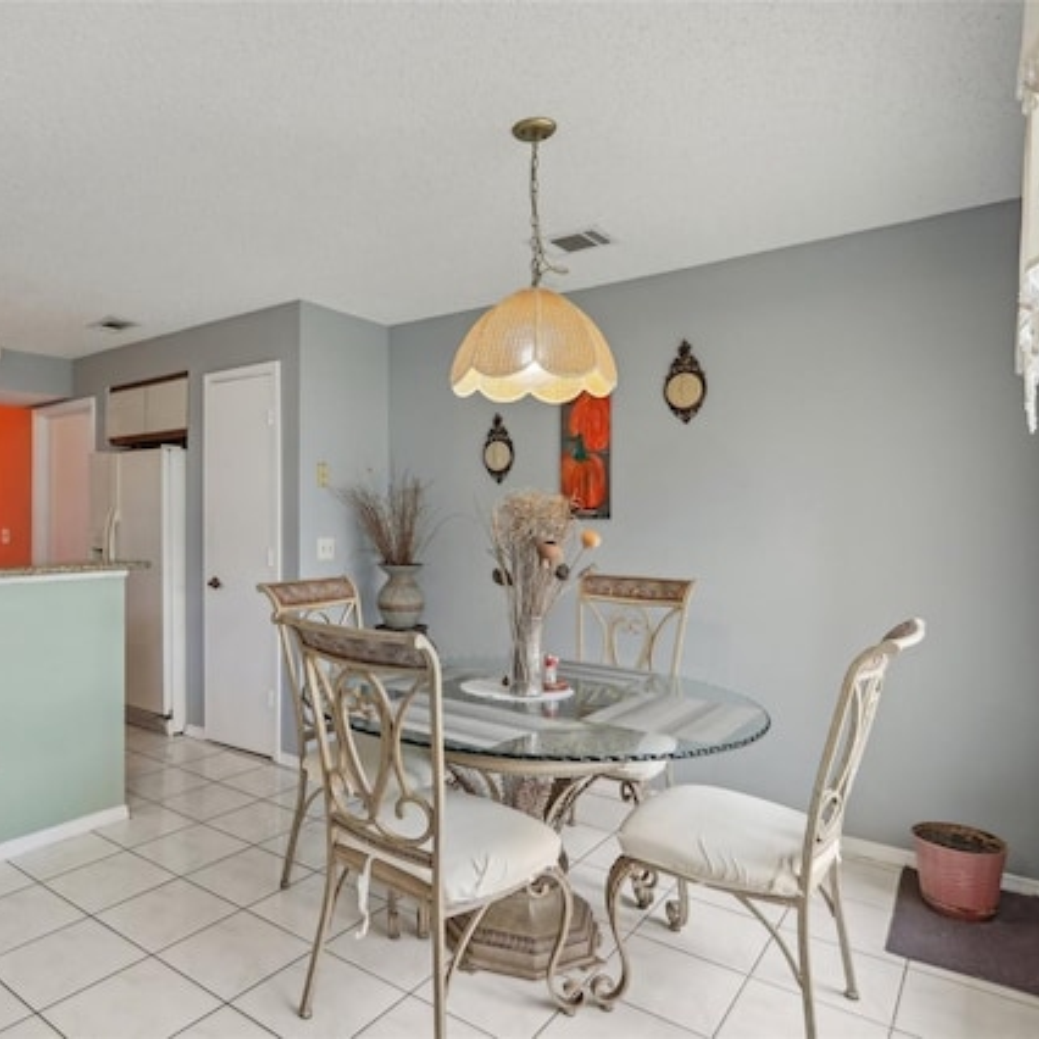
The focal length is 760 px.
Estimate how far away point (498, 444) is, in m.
4.04
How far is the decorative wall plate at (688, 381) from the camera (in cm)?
340.7
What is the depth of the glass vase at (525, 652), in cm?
233.8
